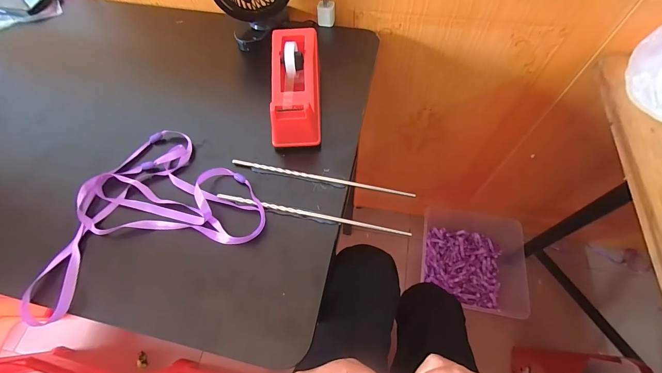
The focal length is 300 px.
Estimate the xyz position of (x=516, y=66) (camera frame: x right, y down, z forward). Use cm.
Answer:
(33.2, -21.5, 54.2)

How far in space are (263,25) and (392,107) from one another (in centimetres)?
32.8

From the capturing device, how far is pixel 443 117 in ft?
2.270

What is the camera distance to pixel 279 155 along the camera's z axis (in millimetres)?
389

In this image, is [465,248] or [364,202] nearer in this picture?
[465,248]

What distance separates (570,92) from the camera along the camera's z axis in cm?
56.1

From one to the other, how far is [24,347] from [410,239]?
139.6 centimetres

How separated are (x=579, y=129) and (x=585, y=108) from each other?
0.195 feet

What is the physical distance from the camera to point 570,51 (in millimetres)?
502

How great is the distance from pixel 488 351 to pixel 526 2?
1.095 m

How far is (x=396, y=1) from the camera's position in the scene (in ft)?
1.590

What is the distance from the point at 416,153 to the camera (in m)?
0.830

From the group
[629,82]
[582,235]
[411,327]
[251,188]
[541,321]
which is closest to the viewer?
[251,188]

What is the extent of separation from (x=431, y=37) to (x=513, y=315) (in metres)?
0.820

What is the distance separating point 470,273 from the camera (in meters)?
0.990

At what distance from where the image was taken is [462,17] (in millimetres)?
486

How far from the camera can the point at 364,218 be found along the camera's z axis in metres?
1.218

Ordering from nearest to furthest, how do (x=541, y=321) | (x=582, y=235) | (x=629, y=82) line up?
(x=629, y=82)
(x=541, y=321)
(x=582, y=235)

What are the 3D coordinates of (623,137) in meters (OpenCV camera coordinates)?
(0.395, -0.067, 0.409)

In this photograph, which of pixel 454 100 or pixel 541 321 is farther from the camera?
pixel 541 321

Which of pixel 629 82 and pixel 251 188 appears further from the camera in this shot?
pixel 629 82

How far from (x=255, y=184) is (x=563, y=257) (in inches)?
51.01

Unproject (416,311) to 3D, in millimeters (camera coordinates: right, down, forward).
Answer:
(176, 257, 624)
